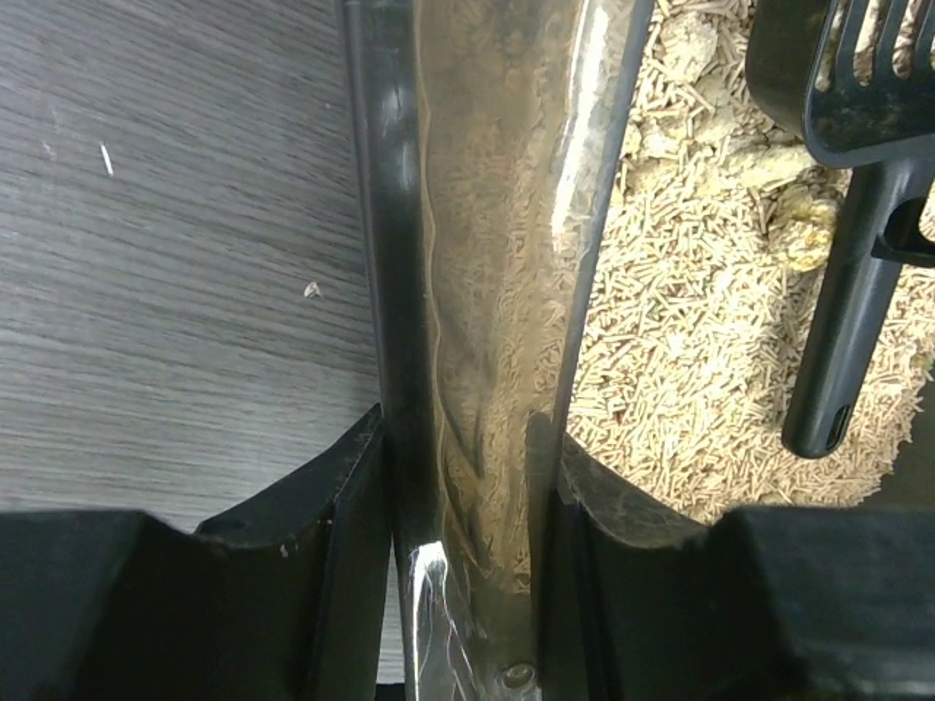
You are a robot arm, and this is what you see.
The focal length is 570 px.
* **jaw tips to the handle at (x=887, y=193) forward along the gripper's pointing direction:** 56 mm
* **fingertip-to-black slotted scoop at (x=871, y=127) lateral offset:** right 111 mm
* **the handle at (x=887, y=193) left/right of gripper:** right
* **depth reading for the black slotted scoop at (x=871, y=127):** 152 mm
